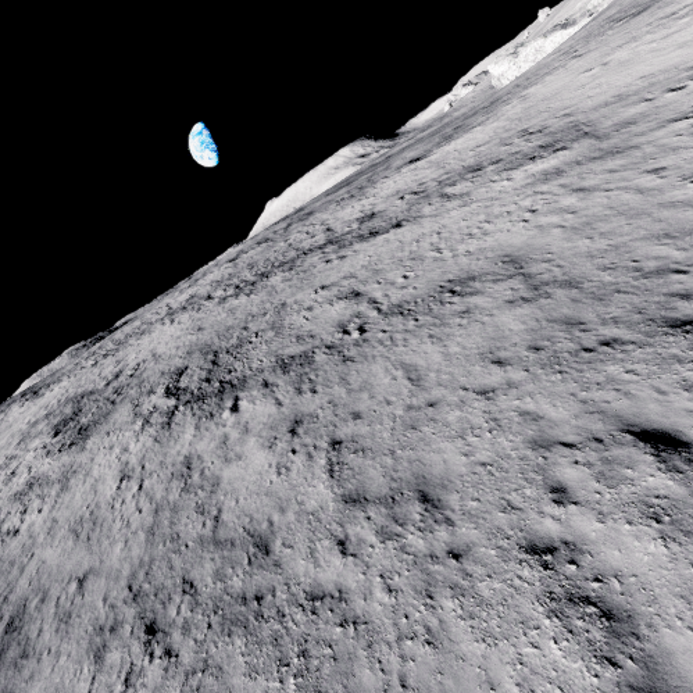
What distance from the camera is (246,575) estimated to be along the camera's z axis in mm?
9688

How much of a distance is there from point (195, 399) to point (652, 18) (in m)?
37.3

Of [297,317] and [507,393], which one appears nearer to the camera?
[507,393]

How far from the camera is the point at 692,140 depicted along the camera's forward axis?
1527 cm

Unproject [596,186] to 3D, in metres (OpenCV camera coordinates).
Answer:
(9.04, -5.81, 16.36)

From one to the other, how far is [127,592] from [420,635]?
801 cm

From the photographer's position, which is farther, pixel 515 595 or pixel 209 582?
pixel 209 582

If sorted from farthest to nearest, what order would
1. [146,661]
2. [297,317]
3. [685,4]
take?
[685,4]
[297,317]
[146,661]

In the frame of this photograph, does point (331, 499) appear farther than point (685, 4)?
No

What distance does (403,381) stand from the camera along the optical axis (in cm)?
1282

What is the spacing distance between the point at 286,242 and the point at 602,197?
116 ft

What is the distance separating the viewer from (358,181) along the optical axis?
65.8 meters

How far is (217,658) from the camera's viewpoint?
27.4ft

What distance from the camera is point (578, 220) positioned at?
15165 millimetres

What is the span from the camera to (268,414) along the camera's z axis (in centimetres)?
1519

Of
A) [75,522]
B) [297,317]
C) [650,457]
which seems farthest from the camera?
[297,317]

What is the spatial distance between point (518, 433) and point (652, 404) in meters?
2.39

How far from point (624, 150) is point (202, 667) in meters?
21.1

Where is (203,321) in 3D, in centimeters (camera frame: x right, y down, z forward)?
(-1108, -194, 3383)

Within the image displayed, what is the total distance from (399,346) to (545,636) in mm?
9251

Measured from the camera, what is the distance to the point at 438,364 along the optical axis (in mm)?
12644

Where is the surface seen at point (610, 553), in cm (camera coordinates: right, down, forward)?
(387, 305, 673)

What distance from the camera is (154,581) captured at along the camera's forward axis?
35.9ft
